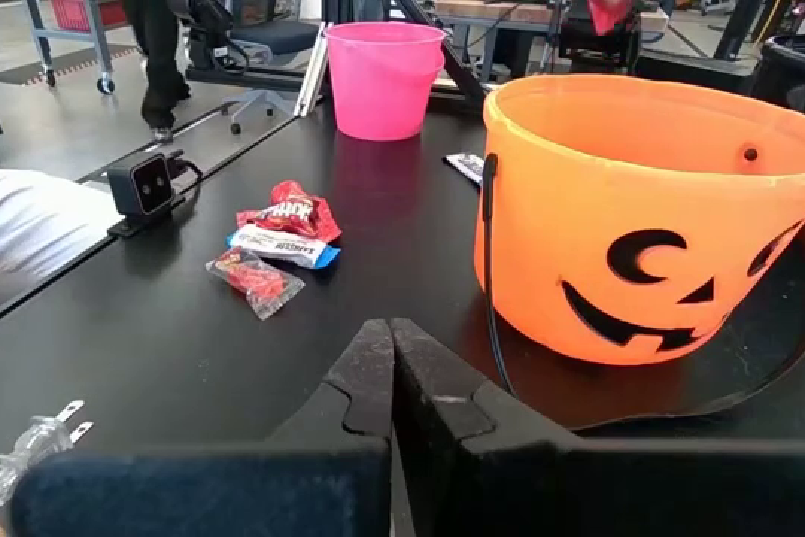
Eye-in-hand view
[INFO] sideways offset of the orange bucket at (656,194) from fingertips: 127 mm right
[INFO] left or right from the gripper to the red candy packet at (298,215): left
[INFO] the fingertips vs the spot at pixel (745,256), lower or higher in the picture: lower
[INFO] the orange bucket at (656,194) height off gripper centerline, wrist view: 12 mm up
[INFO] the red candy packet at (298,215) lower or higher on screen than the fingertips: higher
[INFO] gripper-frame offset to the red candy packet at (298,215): 43 mm left, 45 mm down and 289 mm forward
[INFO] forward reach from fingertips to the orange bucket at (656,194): 109 mm
